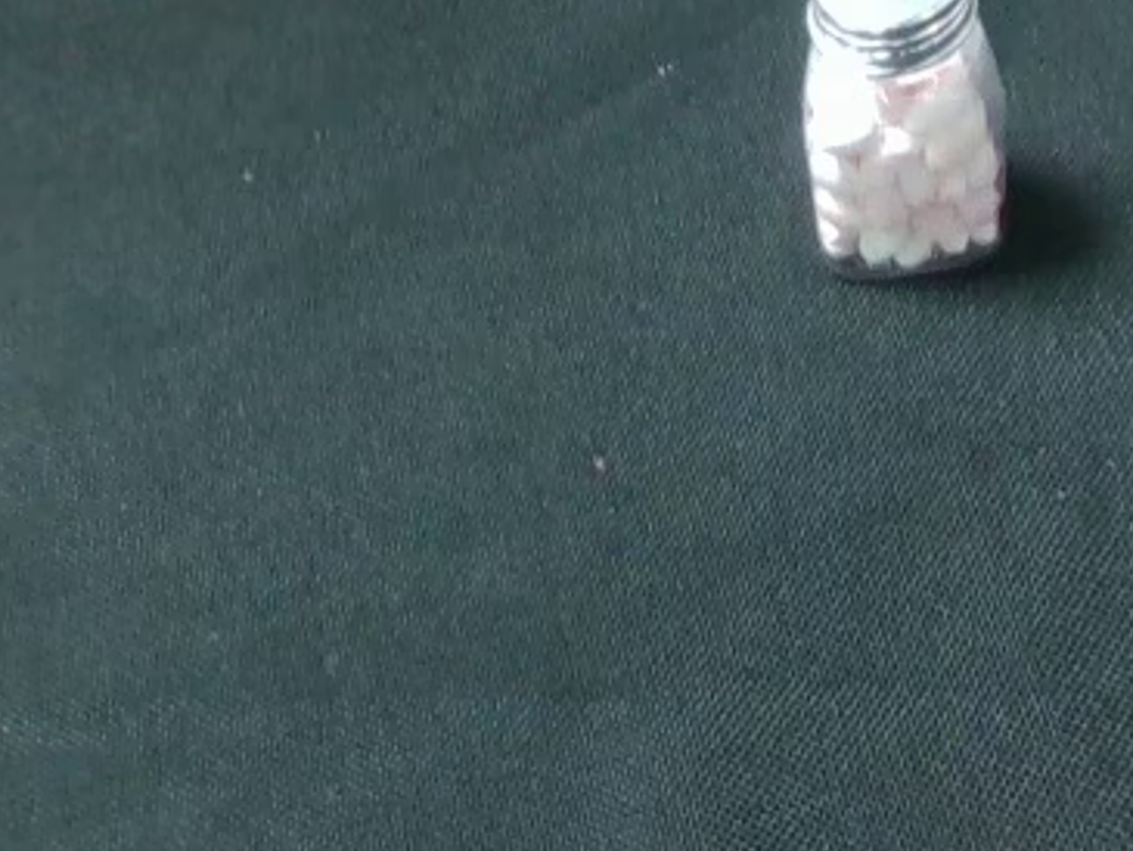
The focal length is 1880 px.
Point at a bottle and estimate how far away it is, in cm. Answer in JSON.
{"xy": [907, 107], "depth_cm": 39.0}
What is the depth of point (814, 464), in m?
0.422
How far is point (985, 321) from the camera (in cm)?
43.1
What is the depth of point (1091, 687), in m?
0.385
